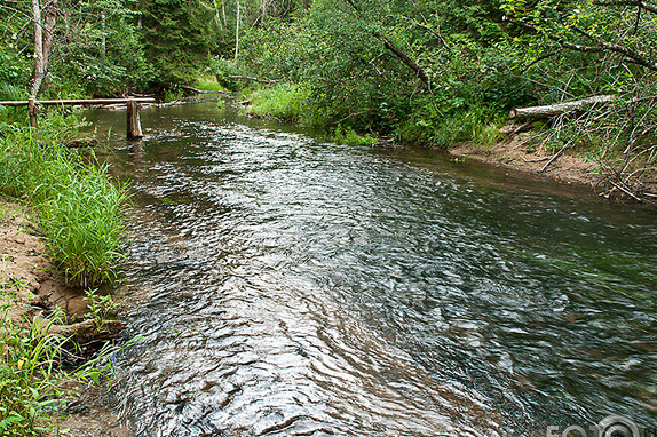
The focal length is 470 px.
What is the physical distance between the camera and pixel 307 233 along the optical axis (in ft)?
21.8

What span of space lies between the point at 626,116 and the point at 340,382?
743cm

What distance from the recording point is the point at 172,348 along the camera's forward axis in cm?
388

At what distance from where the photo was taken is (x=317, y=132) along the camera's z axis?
16.4m

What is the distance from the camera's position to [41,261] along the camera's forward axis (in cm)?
480

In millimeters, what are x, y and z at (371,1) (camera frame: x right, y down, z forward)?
(1183, -6047, 13088)

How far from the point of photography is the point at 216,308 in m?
4.56

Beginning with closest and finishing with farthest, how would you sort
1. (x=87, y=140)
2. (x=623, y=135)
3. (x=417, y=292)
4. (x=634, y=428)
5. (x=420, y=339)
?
(x=634, y=428) < (x=420, y=339) < (x=417, y=292) < (x=623, y=135) < (x=87, y=140)

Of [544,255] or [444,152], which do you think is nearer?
[544,255]

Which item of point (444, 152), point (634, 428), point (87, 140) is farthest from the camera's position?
point (444, 152)

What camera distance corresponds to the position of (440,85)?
13.4m

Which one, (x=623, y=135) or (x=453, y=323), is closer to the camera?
(x=453, y=323)

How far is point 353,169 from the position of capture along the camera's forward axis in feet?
34.5

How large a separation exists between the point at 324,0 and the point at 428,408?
1339 cm

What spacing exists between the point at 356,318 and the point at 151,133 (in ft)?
42.5

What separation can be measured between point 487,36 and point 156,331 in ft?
45.8

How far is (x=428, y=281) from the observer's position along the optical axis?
531cm

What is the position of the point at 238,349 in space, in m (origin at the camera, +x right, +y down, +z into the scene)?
(-0.76, 1.10, 3.93)

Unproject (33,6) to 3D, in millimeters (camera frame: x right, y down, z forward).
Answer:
(-8217, -5919, 12549)

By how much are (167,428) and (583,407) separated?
9.34 feet

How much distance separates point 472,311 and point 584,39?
25.7ft

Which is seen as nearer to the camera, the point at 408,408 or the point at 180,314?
the point at 408,408

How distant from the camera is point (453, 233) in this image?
6.71m
